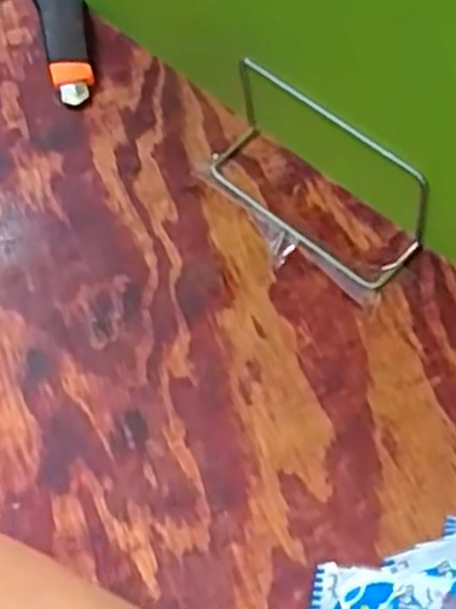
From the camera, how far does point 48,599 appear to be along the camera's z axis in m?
0.33

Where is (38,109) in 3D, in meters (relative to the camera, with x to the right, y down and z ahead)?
(-0.144, -0.149, 0.651)

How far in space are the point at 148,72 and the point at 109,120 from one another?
0.05 m

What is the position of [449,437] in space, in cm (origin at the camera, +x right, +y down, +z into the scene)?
(12.7, 7.6, 47.9)

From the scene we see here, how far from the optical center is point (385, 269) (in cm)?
53.2

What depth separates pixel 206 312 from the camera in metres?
0.54

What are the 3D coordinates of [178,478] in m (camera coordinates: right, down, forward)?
(-0.027, 0.097, 0.485)

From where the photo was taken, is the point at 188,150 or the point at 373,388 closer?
the point at 373,388

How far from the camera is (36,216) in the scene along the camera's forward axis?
593 millimetres

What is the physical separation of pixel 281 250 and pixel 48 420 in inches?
6.94

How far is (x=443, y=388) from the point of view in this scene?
493mm

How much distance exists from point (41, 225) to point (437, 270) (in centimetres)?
26.9

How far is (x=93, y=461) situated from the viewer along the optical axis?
495mm

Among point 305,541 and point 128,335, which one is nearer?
point 305,541

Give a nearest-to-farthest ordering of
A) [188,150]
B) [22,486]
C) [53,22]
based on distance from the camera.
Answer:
1. [22,486]
2. [188,150]
3. [53,22]

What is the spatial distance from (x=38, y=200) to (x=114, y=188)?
55mm

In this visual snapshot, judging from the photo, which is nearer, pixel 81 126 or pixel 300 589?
pixel 300 589

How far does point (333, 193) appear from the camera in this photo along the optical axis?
0.57 m

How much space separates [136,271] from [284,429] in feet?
0.48

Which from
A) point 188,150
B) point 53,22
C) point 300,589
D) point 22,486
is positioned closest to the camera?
point 300,589

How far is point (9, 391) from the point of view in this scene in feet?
1.73

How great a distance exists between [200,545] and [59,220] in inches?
9.65

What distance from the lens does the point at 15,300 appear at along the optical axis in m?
0.56
